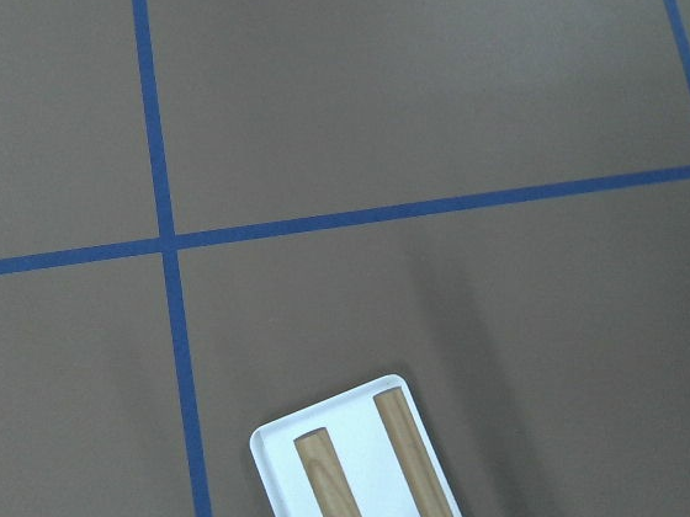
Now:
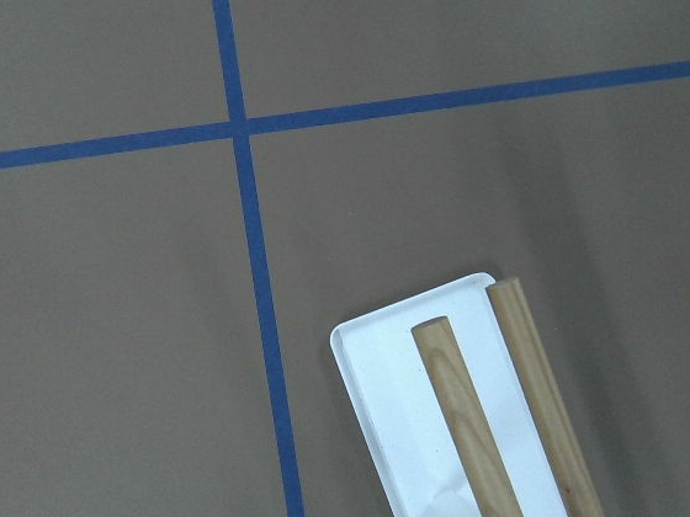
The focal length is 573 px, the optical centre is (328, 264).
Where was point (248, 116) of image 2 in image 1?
[177, 232]
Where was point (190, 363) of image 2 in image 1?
[114, 468]
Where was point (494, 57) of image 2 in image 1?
[401, 178]
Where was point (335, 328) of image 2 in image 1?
[256, 430]
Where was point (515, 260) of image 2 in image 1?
[425, 361]
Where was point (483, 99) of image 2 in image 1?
[392, 215]
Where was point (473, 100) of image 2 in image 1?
[383, 216]
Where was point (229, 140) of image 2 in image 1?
[159, 255]
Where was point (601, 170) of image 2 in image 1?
[501, 277]
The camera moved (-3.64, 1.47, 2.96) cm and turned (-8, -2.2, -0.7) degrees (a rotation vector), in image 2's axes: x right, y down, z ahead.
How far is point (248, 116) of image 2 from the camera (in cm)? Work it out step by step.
Match in image 1: (177, 232)
Lens distortion: small
With the camera's turn undone = (177, 232) rotated by (8, 2.2, 0.7) degrees = (199, 150)
Parallax in x = 199 - 248 = -49 px
Pixels from centre = 199 - 328 = -129 px
Depth = (focal length * move right - pixels from centre * move ahead) / parallax = (573 * (-3.64) - (-129) * 2.96) / (-49) = (-2085.72 - (-381.84)) / (-49) = -1703.88 / (-49) = 34.8 cm
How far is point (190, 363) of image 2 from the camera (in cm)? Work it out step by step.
Match in image 1: (114, 468)
Lens distortion: small
With the camera's turn undone = (114, 468) rotated by (8, 2.2, 0.7) degrees = (144, 377)
Parallax in x = 144 - 190 = -46 px
Pixels from centre = 144 - 328 = -184 px
Depth = (focal length * move right - pixels from centre * move ahead) / parallax = (573 * (-3.64) - (-184) * 2.96) / (-46) = (-2085.72 - (-544.64)) / (-46) = -1541.08 / (-46) = 33.5 cm
